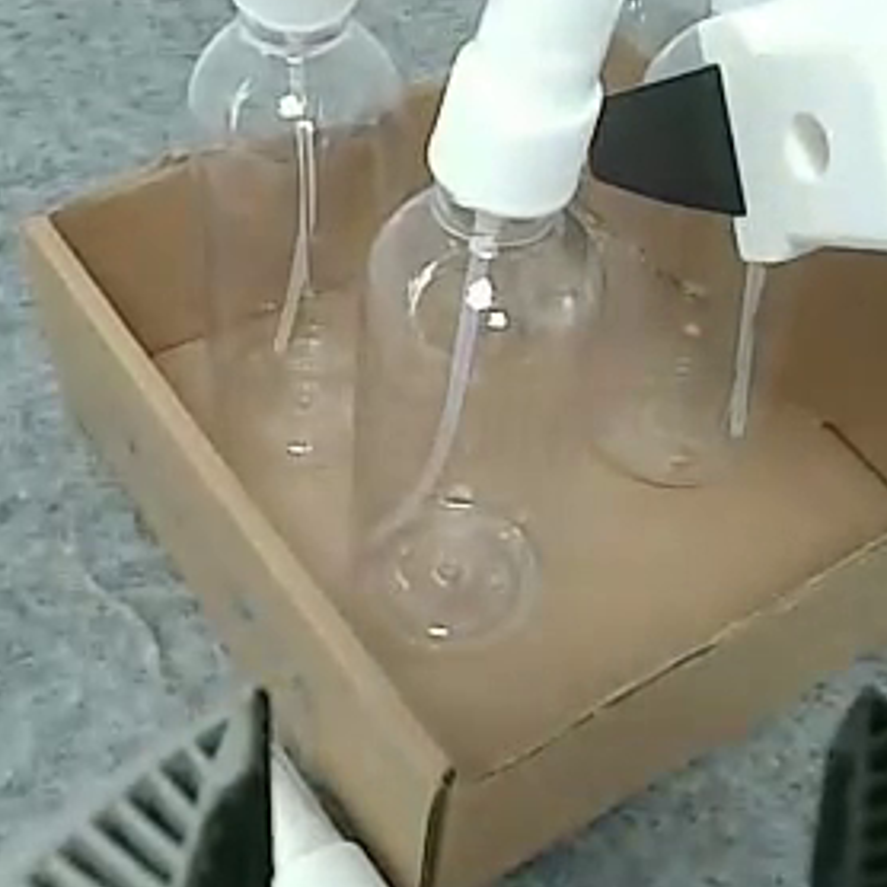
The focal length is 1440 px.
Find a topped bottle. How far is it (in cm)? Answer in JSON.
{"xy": [295, 94], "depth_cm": 25.1}
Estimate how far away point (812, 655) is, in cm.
27.2
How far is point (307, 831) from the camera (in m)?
0.241
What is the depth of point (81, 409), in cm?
31.0
